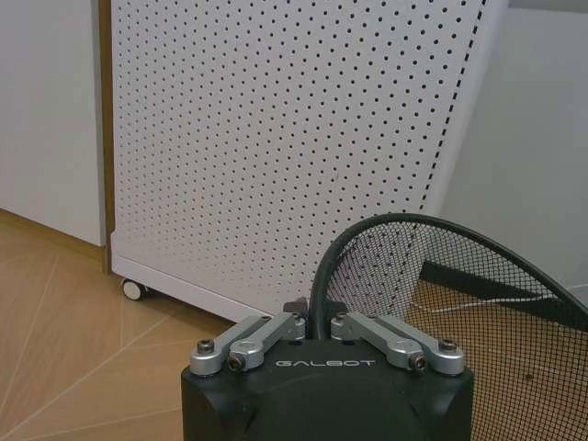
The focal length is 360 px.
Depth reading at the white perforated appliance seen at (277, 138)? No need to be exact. 51cm
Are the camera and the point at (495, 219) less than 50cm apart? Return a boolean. False
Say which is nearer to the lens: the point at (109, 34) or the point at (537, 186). The point at (109, 34)
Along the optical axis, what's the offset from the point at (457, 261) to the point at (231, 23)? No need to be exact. -50cm
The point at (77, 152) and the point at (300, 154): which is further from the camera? The point at (77, 152)
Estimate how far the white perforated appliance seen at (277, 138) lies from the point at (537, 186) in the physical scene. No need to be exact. 71cm
